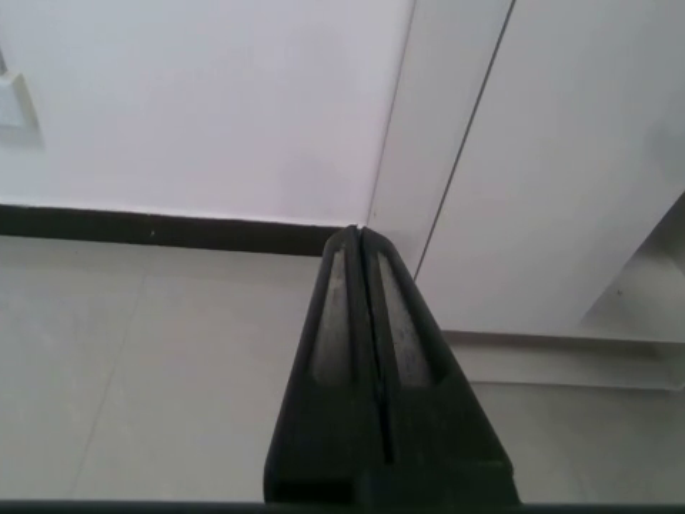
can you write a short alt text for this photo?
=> a dark gripper points down toward a pale tiled floor beside a white wall and a white cabinet.
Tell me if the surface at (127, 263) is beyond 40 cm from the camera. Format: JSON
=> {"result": true}
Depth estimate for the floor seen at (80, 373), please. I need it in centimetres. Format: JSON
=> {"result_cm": 63.7}
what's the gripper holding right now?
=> nothing, it looks empty
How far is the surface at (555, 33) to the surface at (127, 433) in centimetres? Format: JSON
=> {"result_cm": 64.6}
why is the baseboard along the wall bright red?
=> it isn't red, the baseboard is black or very dark.
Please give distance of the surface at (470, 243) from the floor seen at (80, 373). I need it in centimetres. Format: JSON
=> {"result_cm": 55.8}
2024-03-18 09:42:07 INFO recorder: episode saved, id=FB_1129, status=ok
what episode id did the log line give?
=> the episode id is FB_1129.
